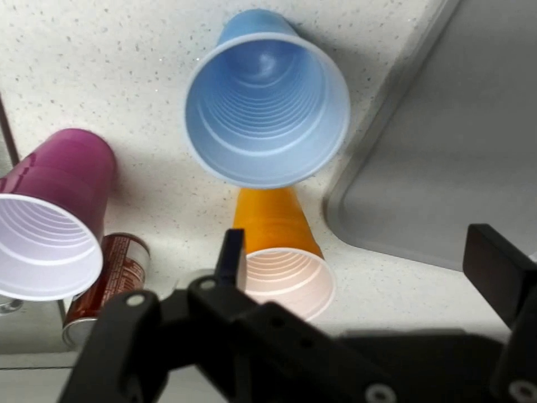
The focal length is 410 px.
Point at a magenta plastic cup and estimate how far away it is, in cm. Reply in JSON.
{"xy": [20, 235], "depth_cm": 30.5}
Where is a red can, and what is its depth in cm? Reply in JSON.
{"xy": [127, 258], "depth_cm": 38.6}
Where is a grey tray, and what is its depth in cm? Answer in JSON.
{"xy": [497, 141], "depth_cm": 38.4}
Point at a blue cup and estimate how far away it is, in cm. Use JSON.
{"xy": [268, 97], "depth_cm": 31.4}
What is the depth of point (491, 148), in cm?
38.8
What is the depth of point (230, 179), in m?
0.24
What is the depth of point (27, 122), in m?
0.33
